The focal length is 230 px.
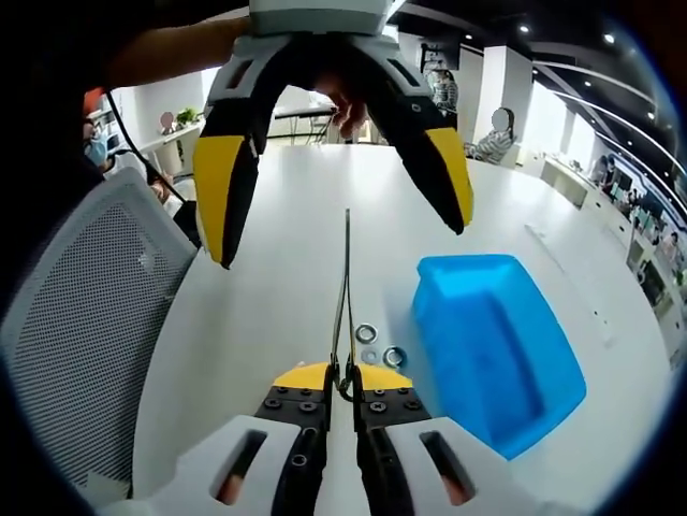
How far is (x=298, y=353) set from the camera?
17.1cm

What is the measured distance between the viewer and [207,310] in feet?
0.636

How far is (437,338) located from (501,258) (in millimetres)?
115

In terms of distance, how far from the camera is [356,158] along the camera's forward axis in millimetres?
548

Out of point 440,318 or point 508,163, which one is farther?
point 508,163

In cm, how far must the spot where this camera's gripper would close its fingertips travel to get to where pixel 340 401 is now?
4.3

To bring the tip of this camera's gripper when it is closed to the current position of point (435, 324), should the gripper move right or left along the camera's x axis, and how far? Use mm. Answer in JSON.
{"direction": "right", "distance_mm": 64}

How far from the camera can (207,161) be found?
0.223 ft

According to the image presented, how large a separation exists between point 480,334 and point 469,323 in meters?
0.017

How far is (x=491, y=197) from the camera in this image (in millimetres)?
432

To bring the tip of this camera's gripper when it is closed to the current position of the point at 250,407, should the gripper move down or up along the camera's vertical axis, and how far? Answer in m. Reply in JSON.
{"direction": "down", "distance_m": 0.045}

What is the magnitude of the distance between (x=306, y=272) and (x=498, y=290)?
0.213m

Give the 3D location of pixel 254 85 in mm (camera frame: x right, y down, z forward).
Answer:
(-39, -77, 70)

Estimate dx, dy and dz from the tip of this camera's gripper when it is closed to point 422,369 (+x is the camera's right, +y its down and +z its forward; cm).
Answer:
(5.9, 2.4, 3.7)

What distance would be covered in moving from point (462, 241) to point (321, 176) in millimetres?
298

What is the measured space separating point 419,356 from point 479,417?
84 mm

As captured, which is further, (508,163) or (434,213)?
(508,163)

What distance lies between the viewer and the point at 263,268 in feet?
0.793

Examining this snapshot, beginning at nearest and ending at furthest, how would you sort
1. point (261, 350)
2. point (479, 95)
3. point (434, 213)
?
1. point (261, 350)
2. point (434, 213)
3. point (479, 95)

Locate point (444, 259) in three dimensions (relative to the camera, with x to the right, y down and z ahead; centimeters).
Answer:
(8.6, -0.3, 18.3)

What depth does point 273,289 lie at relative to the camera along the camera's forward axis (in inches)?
8.66

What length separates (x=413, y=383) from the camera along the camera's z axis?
0.504 ft

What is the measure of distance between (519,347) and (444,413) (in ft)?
0.353

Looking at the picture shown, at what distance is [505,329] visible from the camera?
0.183 m

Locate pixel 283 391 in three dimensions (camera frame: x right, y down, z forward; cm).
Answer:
(-2.4, 5.1, 7.7)

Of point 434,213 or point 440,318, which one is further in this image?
point 434,213

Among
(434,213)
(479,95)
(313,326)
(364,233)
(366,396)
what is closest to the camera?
(366,396)
